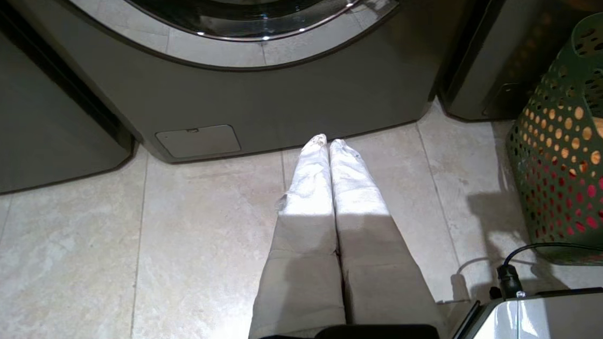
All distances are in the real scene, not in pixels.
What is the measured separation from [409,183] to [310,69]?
13.84 inches

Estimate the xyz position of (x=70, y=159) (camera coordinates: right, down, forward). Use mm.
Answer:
(-510, -23, 761)

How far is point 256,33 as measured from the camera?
0.517m

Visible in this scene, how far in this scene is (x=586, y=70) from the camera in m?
0.507

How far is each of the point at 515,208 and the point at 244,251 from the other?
0.581 meters

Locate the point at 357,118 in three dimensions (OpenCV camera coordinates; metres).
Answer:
(0.120, -0.113, 0.774)

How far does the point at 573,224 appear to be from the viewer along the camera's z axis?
1.824 ft

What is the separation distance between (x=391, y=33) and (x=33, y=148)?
28.61 inches

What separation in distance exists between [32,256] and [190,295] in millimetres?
386

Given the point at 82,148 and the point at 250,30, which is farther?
the point at 82,148

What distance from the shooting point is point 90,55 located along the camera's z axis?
1.704ft

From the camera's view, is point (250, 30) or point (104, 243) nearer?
point (250, 30)

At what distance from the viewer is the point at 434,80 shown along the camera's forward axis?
72.0 cm

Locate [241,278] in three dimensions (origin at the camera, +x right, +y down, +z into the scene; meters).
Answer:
(-0.125, 0.223, 0.718)

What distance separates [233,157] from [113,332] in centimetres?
44.1

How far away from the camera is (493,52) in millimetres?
654

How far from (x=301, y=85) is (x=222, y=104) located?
0.150m

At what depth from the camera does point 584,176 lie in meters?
0.518

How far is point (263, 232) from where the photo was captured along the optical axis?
761mm

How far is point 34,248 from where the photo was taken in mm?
778

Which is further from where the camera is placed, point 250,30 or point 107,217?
point 107,217
